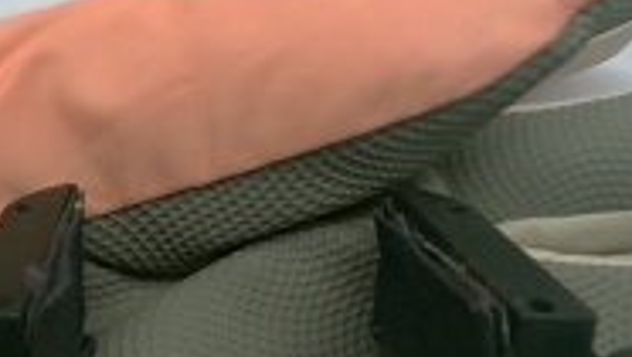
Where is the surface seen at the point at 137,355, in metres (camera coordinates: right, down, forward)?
(-0.021, 0.021, 0.086)

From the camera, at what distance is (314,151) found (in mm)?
104

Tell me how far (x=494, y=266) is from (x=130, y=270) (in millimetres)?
47

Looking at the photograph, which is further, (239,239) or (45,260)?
(239,239)

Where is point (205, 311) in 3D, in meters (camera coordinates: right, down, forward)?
(-0.014, 0.017, 0.092)

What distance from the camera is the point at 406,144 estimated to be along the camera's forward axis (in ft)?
0.33

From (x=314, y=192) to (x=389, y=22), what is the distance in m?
0.03

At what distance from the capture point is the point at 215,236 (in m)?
0.10

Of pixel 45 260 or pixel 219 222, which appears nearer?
pixel 45 260

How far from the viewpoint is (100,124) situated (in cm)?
9.6

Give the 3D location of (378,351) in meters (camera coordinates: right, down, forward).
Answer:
(0.008, 0.022, 0.097)

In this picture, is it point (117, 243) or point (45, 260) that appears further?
point (117, 243)

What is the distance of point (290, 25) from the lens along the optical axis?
110mm

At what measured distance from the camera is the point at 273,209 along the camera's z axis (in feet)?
0.32

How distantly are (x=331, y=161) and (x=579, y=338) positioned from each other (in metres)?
0.04

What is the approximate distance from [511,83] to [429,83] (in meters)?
0.01

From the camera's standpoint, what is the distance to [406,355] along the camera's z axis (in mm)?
90

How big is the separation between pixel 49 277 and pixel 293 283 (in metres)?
0.04

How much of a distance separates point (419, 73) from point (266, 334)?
0.04 meters

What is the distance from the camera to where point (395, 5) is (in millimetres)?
111

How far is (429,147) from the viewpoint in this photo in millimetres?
100
